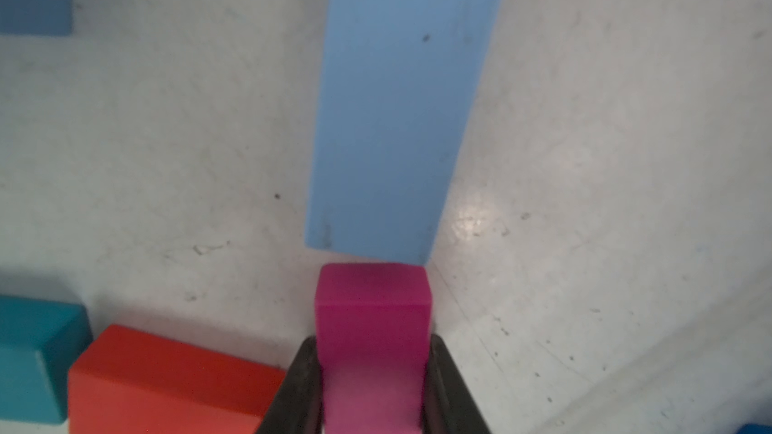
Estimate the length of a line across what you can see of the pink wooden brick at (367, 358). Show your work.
Actual size ~ 2.6 cm
Opposite edges: (319, 358), (427, 358)
Apparent size = 427 - 319 = 108 px
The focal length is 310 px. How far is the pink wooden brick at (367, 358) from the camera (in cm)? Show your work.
Distance from the camera = focal length * actual size / apparent size = 310 * 2.6 / 108 = 7.5 cm
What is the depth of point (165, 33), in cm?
6.6
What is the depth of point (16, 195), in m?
0.078
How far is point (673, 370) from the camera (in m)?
0.102
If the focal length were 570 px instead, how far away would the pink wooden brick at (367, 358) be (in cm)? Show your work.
Distance from the camera = focal length * actual size / apparent size = 570 * 2.6 / 108 = 13.7 cm
